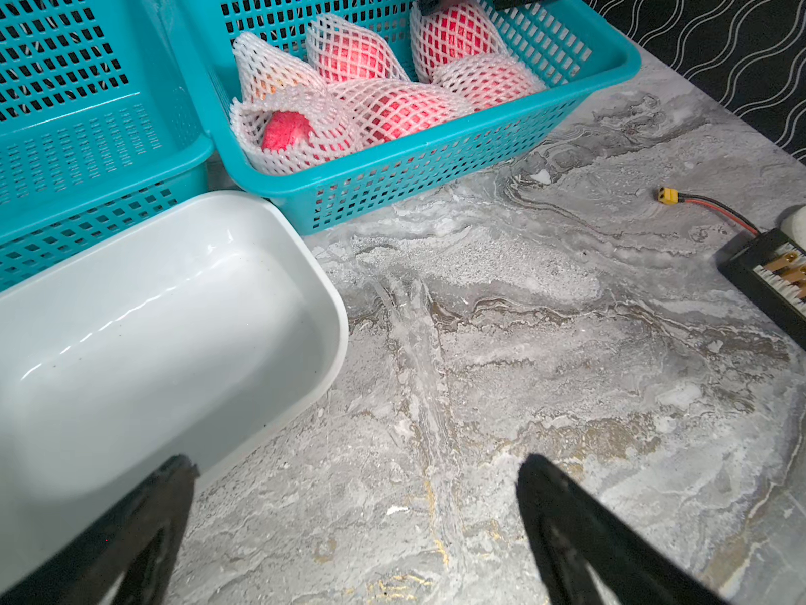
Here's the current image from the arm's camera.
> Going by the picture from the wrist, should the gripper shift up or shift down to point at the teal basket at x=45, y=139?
up
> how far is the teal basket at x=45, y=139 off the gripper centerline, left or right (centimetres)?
left 31.5 cm
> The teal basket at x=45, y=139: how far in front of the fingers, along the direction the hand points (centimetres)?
30.2 cm
